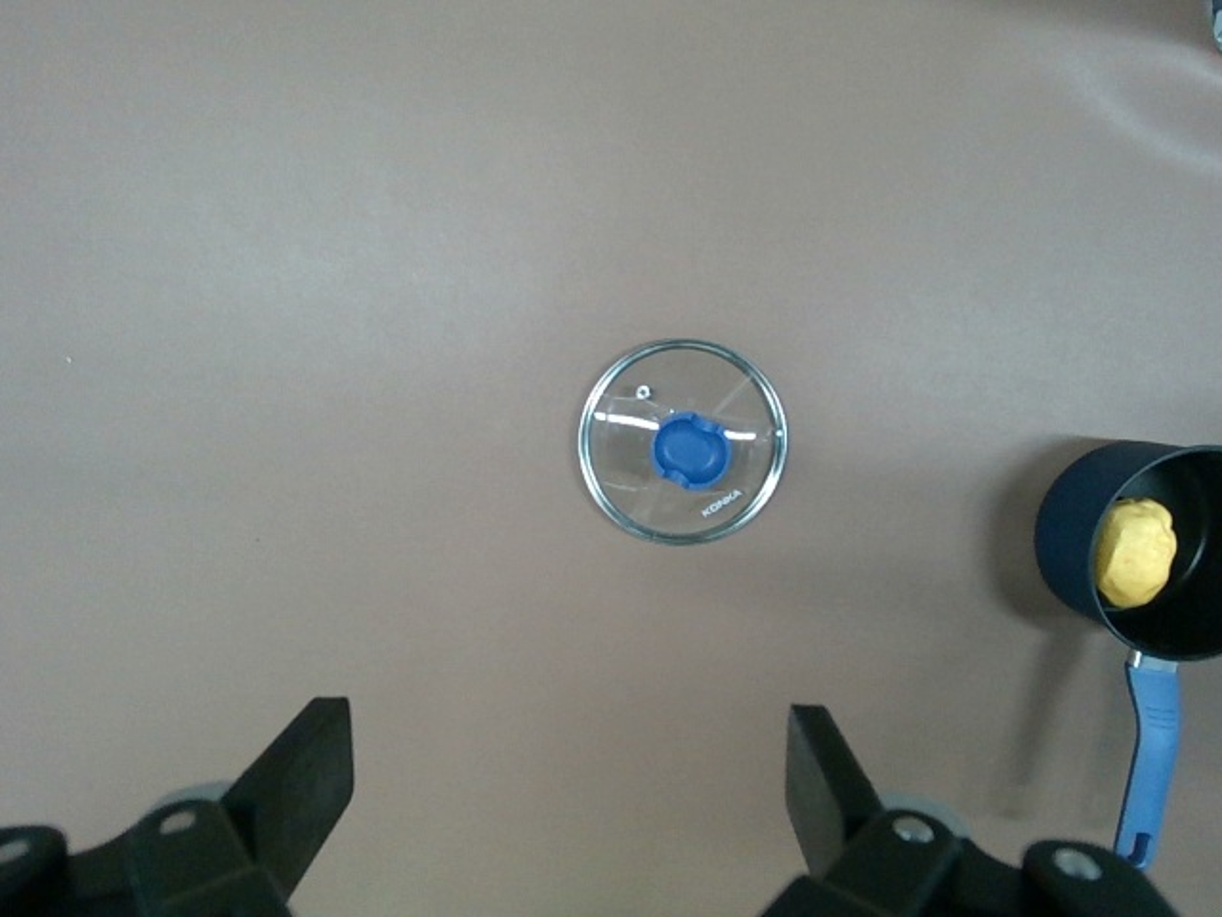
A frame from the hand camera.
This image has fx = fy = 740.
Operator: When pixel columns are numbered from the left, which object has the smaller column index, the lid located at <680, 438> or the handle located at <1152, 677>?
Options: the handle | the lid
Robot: the lid
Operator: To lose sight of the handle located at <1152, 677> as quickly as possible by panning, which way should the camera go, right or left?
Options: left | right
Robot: left
